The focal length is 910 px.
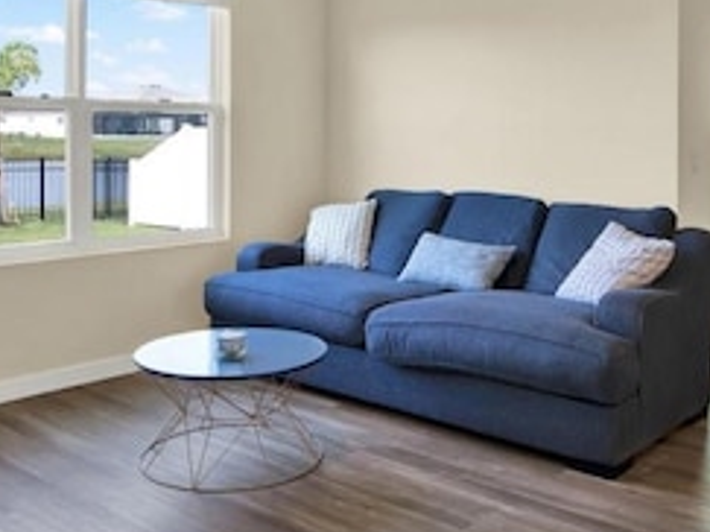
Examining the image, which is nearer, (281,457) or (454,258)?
(281,457)

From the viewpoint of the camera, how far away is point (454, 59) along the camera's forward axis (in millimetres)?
5054

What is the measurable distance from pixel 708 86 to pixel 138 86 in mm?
3000

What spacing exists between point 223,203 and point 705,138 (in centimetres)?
269

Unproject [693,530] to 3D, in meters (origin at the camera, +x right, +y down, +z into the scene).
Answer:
(1.08, 0.82, 3.00)

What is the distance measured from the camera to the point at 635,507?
10.5 feet

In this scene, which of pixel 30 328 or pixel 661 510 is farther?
pixel 30 328

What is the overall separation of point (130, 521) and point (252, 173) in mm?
2667

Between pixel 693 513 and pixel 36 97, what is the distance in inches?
135

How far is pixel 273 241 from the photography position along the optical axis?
553 cm

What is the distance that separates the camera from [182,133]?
17.1 ft

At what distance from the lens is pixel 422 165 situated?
5.31m

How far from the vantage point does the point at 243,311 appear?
4685 mm

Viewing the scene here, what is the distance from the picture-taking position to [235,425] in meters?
4.13

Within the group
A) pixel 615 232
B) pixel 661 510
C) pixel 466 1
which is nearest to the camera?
pixel 661 510

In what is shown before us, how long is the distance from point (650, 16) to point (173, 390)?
9.56ft

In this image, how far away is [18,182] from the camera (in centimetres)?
454

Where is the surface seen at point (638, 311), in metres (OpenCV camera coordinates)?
(1.08, 0.16, 3.45)

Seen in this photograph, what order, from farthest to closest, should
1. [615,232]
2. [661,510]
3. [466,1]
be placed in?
[466,1] > [615,232] > [661,510]

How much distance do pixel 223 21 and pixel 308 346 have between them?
2374 millimetres

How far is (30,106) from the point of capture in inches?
177

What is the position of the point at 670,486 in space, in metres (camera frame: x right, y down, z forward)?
(1.14, 0.77, 3.36)

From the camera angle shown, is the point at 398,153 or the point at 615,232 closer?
the point at 615,232
